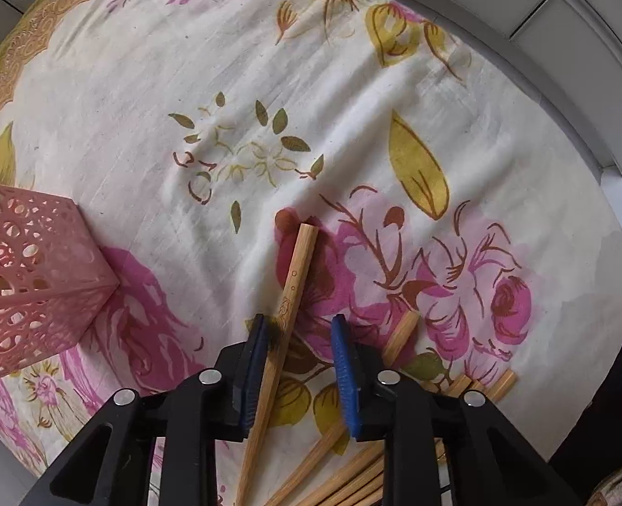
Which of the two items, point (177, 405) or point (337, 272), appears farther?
point (337, 272)

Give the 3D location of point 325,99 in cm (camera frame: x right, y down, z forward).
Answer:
(0.8, -7.3, 12.3)

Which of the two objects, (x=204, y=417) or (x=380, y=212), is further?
(x=380, y=212)

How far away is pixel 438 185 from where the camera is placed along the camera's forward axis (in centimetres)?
12.3

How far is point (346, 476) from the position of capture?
12.6 centimetres

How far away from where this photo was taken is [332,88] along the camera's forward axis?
122mm

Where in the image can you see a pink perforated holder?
[19, 275]

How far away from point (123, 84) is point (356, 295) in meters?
0.18

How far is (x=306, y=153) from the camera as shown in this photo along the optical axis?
0.409 feet

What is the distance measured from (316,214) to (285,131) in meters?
0.04

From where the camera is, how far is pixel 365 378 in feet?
0.25

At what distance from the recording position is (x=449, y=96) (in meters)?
0.12

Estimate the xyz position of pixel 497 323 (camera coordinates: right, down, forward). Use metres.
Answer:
(0.099, 0.037, 0.125)

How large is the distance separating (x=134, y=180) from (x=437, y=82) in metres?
0.17

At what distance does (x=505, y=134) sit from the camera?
120 mm

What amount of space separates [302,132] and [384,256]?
0.222ft

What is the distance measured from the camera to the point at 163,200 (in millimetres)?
128
